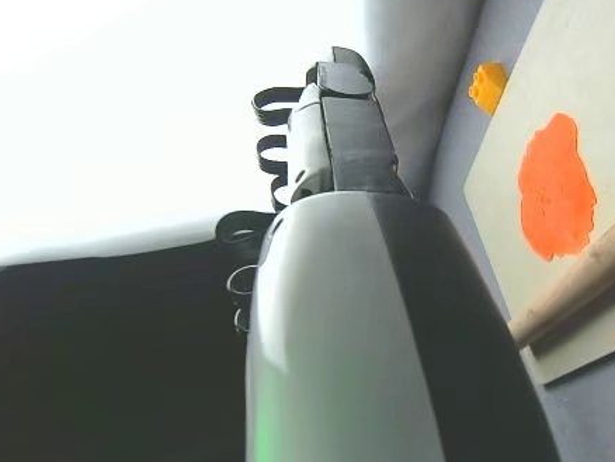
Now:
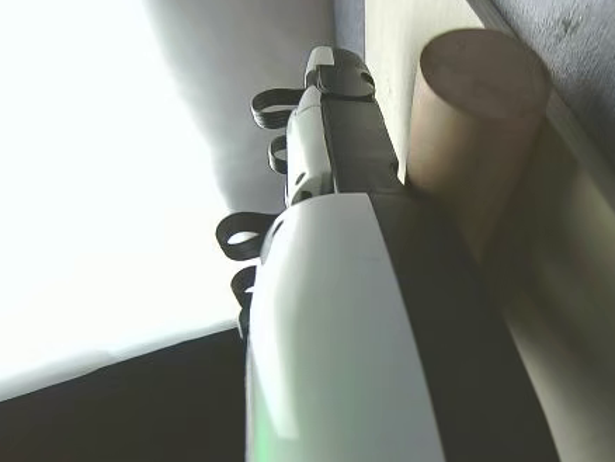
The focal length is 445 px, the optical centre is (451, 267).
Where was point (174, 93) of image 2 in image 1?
[359, 6]
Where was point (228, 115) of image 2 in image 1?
[390, 32]
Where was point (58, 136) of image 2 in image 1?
[263, 28]
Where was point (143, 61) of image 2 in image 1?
out of view
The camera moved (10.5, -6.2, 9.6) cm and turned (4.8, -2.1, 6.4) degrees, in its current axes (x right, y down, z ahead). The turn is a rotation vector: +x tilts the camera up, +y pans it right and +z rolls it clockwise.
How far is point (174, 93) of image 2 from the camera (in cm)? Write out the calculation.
In image 1: (359, 6)
Lens distortion: too large to triangulate
Depth ≈ 30.2 cm
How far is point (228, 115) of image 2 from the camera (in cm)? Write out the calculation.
In image 1: (390, 32)
Lens distortion: small
Without the rotation = (390, 32) rotated by (-4.8, 2.1, -6.4) degrees = (386, 86)
Disparity in x = 386 - 228 = 158 px
Pixels from centre = 386 - 451 = -65 px
Depth = (focal length * move right - pixels from centre * move ahead) / disparity = (445 * 10.5 - (-65) * 9.6) / 158 = (4672.5 - (-624)) / 158 = 5296.5 / 158 = 33.5 cm
